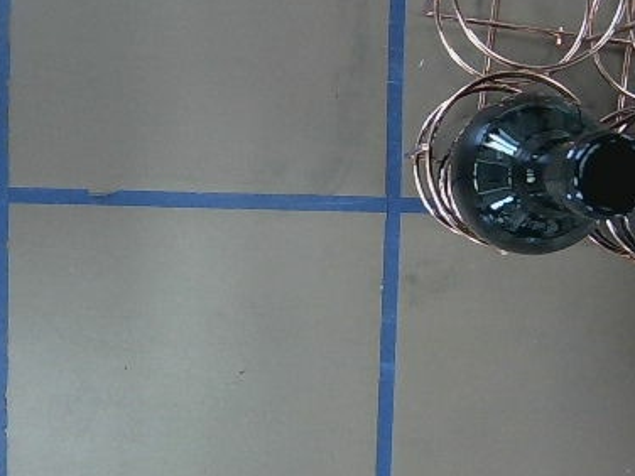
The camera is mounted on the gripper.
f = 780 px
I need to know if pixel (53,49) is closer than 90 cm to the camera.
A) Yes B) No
A)
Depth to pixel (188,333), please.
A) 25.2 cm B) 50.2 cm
B)
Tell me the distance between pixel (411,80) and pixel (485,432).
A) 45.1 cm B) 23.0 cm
B)
